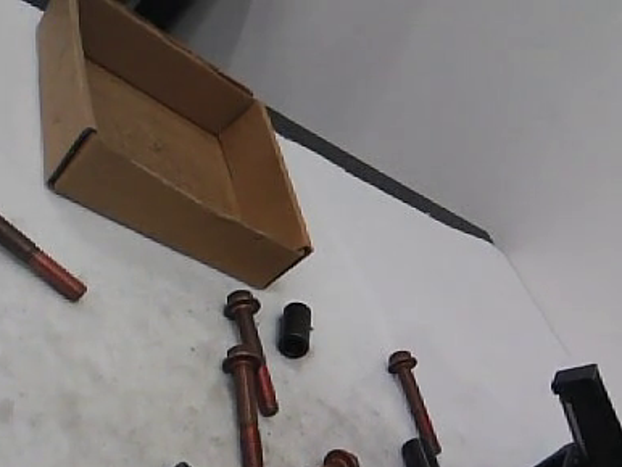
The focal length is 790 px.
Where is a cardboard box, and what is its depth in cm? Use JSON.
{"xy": [166, 147], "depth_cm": 50.3}
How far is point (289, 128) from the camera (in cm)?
69.0
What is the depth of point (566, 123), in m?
0.887
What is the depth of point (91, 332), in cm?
35.0
